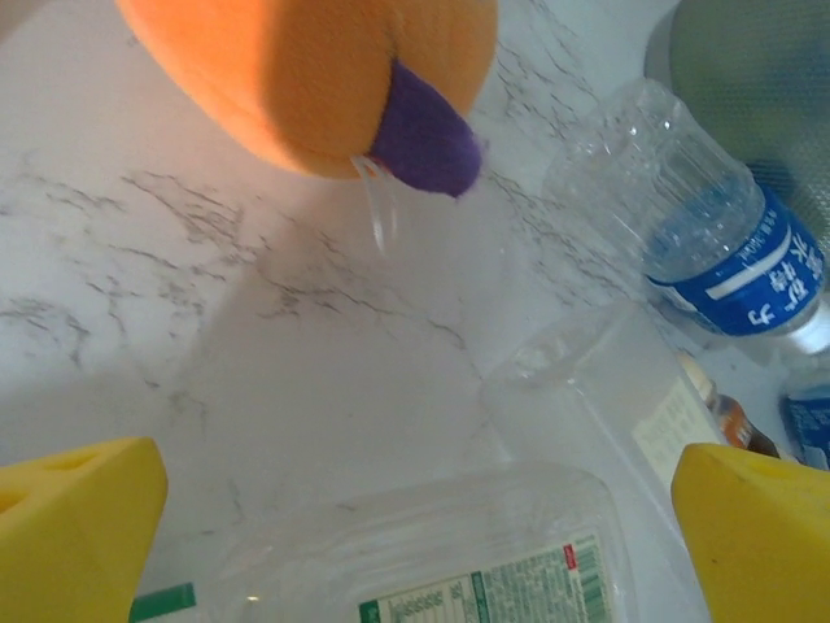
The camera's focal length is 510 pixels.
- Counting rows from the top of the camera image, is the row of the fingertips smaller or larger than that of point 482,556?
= smaller
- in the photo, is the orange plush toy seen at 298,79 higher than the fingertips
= yes
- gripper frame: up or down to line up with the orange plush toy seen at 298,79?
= up
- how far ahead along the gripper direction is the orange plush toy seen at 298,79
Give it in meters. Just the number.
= 0.060
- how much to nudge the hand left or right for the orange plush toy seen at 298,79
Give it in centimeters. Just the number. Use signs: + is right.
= -2.9
